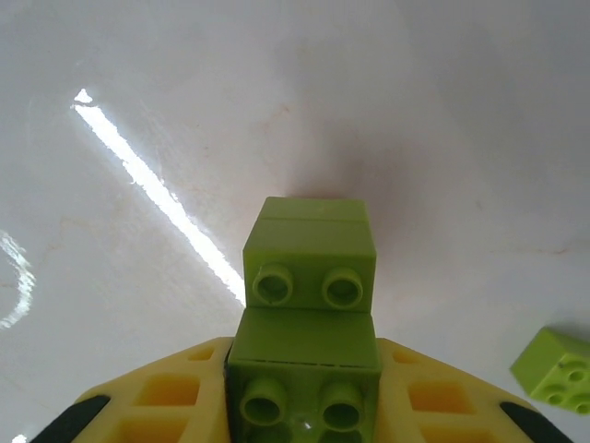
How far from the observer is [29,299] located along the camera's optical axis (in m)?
0.190

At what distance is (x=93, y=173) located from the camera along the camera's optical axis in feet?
0.526

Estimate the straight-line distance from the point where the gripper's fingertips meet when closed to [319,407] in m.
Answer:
0.022

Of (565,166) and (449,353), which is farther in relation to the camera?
(449,353)

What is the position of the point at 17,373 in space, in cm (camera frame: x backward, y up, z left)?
(-21.2, -9.0, 16.3)

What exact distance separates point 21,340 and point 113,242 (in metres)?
0.091

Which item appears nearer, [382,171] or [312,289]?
[312,289]

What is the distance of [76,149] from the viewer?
0.513 feet

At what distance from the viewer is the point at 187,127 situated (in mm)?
151

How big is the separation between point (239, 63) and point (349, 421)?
127 millimetres

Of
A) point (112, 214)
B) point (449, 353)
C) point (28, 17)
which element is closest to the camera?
point (28, 17)

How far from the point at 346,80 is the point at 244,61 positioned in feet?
0.132

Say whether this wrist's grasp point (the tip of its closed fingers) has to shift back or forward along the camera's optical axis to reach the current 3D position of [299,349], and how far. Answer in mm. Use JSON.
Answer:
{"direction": "back", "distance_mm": 19}

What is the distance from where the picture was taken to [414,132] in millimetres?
150

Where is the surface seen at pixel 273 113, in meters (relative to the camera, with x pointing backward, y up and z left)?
(-0.148, 0.044, 0.008)

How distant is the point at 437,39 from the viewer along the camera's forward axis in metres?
0.135

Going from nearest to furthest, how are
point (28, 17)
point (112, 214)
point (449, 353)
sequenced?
point (28, 17) → point (112, 214) → point (449, 353)

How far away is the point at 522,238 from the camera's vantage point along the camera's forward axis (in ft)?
0.551

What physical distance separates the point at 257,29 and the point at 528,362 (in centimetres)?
20.8

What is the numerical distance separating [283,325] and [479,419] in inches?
1.62

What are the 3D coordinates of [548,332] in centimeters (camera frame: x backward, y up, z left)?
(-18.5, -5.7, -13.2)

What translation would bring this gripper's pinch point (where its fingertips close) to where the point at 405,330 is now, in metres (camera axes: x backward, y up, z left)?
(-0.097, -0.024, -0.058)

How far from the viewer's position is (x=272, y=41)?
5.40 inches

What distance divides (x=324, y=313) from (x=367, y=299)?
0.034ft

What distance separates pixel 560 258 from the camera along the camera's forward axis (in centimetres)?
17.2

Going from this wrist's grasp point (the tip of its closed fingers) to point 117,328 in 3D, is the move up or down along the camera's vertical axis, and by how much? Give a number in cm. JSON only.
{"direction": "down", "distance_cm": 2.4}

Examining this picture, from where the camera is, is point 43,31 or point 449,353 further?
point 449,353
